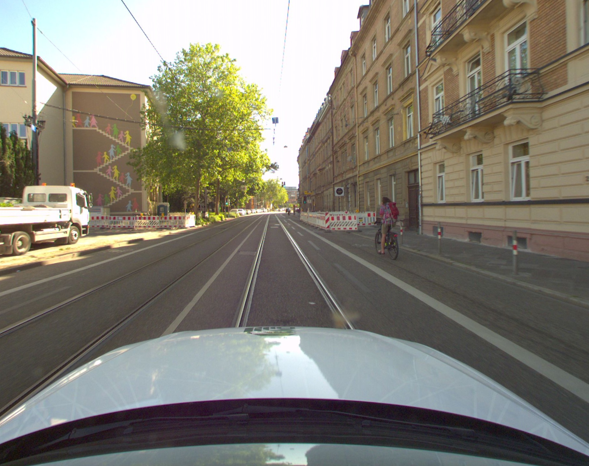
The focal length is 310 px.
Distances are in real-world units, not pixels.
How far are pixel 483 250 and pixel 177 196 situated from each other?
75.6m

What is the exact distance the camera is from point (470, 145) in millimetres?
12425

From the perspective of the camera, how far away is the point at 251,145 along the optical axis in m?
30.6

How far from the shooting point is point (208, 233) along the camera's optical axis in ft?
63.5

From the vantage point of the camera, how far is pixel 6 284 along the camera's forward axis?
256 inches

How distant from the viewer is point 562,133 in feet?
28.4

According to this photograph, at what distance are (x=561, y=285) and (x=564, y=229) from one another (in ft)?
12.5

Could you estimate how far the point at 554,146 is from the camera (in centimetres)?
895

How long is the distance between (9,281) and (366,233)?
14946 mm

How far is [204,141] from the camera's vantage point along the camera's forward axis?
26.0 meters

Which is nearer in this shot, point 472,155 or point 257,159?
point 472,155

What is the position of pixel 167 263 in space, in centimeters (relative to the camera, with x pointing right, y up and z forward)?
(-357, -85, 855)

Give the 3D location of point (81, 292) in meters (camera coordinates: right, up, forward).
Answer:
(-4.07, -1.11, 5.70)

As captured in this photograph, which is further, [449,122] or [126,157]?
[126,157]

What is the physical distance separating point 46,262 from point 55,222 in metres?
4.03

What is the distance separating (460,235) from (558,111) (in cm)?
566

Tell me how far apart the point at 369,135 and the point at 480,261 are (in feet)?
57.4

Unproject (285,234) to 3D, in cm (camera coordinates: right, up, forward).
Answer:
(-59, -7, 1783)

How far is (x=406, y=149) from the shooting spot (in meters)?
17.9

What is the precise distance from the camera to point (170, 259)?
947 cm

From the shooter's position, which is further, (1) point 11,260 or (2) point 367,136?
(2) point 367,136

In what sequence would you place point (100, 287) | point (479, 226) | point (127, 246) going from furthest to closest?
1. point (127, 246)
2. point (479, 226)
3. point (100, 287)

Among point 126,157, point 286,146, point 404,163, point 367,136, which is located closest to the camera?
point 404,163
